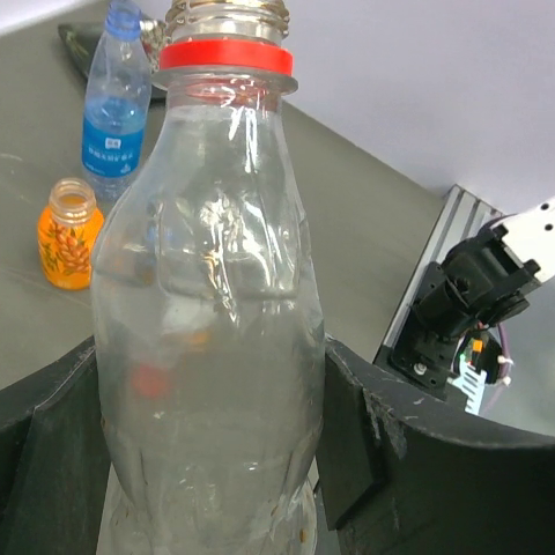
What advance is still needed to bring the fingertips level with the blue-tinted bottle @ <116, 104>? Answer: 33.9cm.
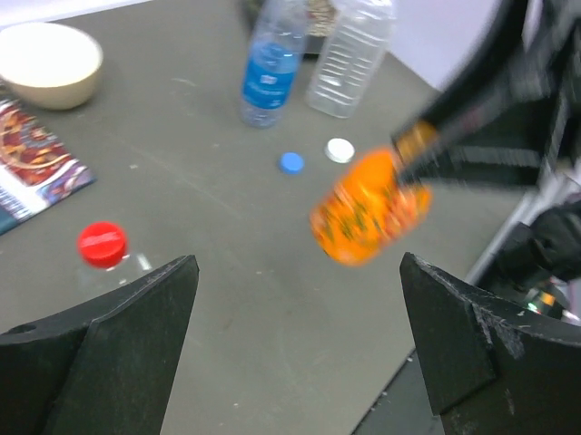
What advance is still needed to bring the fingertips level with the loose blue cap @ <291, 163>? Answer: 30.7cm.
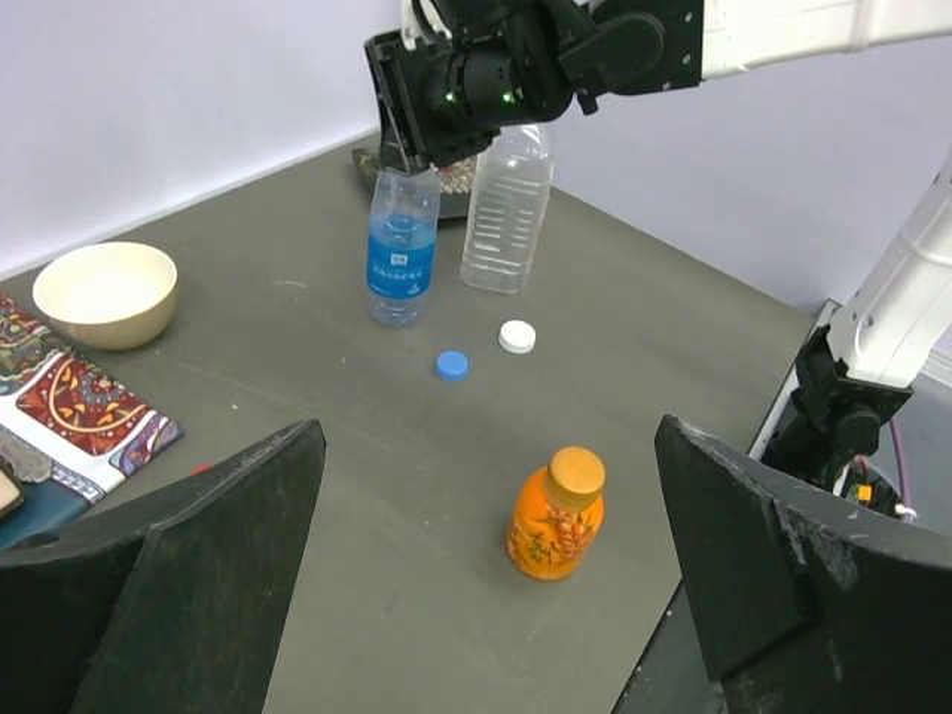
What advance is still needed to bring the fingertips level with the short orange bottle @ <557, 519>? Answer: 9.5cm.
